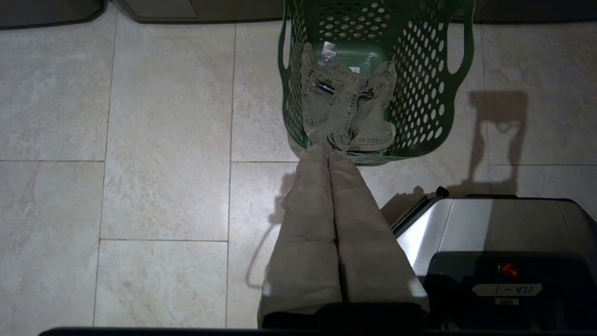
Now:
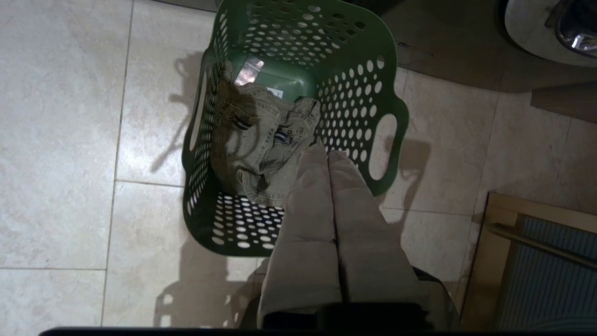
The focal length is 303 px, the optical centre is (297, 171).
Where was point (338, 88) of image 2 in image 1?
[411, 37]
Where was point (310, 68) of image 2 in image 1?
[380, 39]
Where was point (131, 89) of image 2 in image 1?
[238, 88]
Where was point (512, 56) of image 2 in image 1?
out of view
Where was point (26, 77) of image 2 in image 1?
[170, 93]
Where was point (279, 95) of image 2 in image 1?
[356, 71]
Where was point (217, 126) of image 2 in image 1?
[306, 98]
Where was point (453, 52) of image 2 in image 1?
out of view
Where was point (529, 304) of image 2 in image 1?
out of view
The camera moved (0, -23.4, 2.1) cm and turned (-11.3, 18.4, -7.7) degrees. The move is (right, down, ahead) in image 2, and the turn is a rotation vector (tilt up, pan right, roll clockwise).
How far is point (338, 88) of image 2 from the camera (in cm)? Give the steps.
In image 1: (411, 37)
Lens distortion: small
With the camera's turn undone = (411, 37) rotated by (11.3, -18.4, 7.7) degrees = (336, -17)
Parallax in y = -17 - 88 = -105 px
Pixels from centre = -17 - 171 = -188 px
Depth = (focal length * move down - pixels from centre * move ahead) / parallax = (303 * (-23.4) - (-188) * 2.1) / (-105) = (-7090.2 - (-394.8)) / (-105) = -6695.4 / (-105) = 63.8 cm
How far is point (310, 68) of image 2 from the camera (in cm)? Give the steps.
In image 1: (380, 39)
Lens distortion: small
With the camera's turn undone = (380, 39) rotated by (11.3, -18.4, 7.7) degrees = (306, -24)
Parallax in y = -24 - 68 = -92 px
Pixels from centre = -24 - 171 = -195 px
Depth = (focal length * move down - pixels from centre * move ahead) / parallax = (303 * (-23.4) - (-195) * 2.1) / (-92) = (-7090.2 - (-409.5)) / (-92) = -6680.7 / (-92) = 72.6 cm
